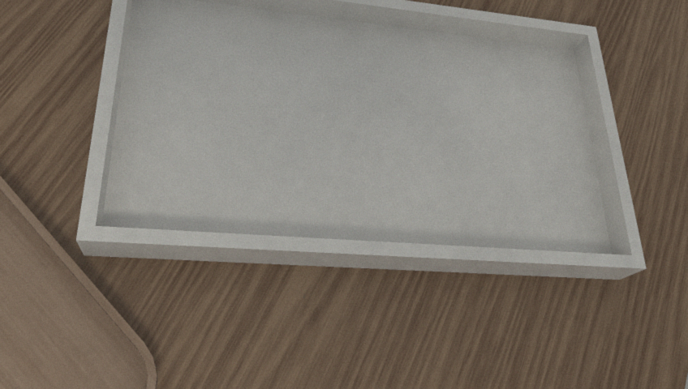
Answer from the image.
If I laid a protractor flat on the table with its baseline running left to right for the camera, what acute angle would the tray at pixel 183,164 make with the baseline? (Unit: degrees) Roughly 1°
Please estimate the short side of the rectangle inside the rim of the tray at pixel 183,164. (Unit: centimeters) Roughly 17.6 centimeters
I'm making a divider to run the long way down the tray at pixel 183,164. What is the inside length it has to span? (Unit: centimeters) Roughly 33.4 centimeters
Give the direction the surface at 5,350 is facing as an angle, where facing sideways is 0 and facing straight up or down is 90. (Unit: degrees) Roughly 90°
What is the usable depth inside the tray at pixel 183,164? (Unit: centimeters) Roughly 2.0 centimeters
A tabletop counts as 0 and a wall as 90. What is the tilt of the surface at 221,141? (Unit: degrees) Roughly 0°
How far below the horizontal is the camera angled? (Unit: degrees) Roughly 64°
